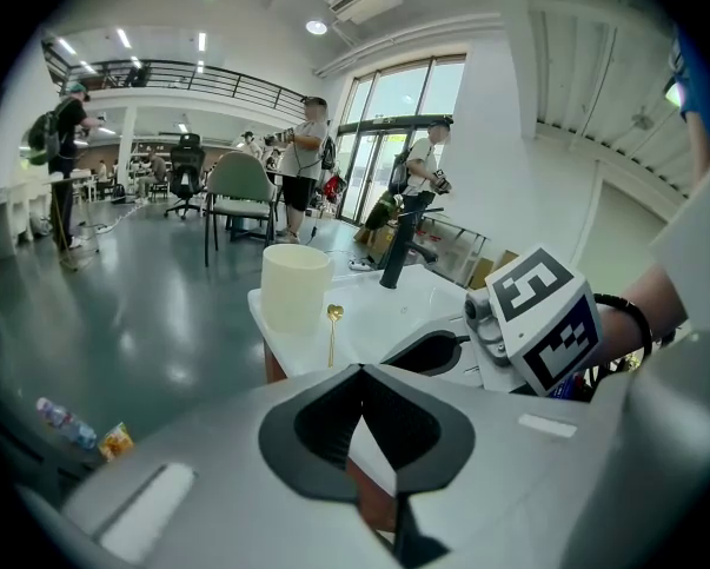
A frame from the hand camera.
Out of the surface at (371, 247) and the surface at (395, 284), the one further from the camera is the surface at (371, 247).
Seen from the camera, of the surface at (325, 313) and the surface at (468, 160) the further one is the surface at (468, 160).
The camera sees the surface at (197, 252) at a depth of 1.21 metres.
